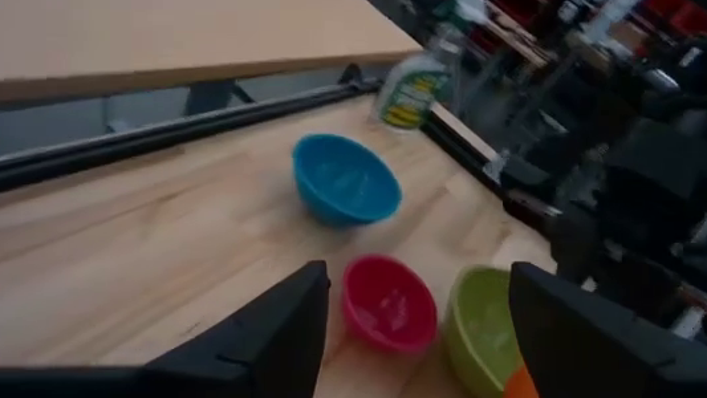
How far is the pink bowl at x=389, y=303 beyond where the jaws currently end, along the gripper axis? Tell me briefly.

Estimated 33.3 centimetres.

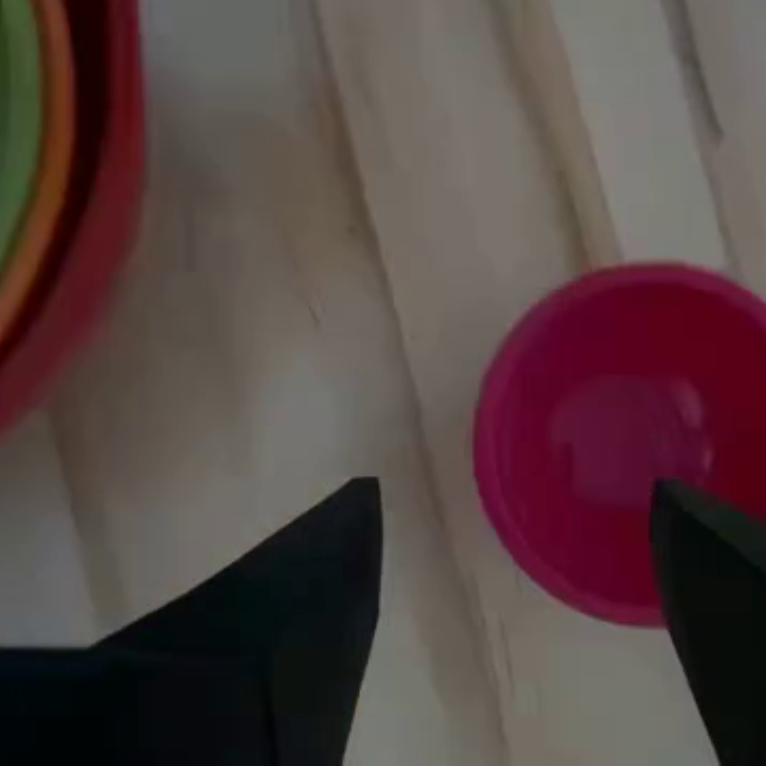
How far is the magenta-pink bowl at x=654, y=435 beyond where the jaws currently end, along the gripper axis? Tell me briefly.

Estimated 14.5 centimetres.

